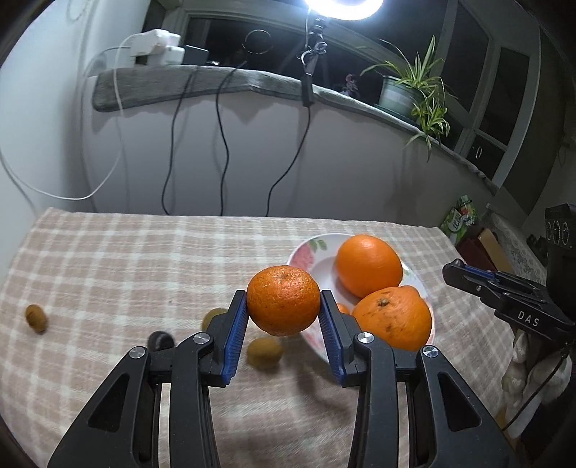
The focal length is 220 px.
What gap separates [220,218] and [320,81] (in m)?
0.396

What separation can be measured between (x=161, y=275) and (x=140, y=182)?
1.026 ft

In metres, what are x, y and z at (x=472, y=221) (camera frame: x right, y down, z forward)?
(0.737, -0.071, 0.627)

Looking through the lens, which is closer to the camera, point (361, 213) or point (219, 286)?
point (219, 286)

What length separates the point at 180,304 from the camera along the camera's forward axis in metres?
0.182

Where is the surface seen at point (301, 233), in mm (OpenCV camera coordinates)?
(24, -9, 307)

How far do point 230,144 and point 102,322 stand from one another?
0.376 metres

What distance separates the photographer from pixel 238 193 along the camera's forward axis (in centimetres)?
48.2

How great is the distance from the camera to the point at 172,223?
0.256 metres

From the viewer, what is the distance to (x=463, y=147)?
54.39 inches

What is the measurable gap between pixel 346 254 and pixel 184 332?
0.169 meters

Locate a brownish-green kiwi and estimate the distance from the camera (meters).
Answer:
(265, 352), 0.153 meters

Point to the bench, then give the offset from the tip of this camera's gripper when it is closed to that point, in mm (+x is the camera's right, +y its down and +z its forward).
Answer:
(108,259), offset (-193, -13, 57)

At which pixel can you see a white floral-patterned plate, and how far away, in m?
[310, 252], 0.239 m

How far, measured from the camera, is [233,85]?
311 millimetres

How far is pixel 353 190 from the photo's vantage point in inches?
21.85

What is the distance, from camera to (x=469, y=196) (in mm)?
704

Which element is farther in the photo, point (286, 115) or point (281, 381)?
point (286, 115)

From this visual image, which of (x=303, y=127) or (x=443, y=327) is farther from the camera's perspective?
(x=303, y=127)

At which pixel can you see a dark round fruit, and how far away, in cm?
[160,340], 13.5 cm

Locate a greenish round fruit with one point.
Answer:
(212,319)

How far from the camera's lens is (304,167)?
477mm
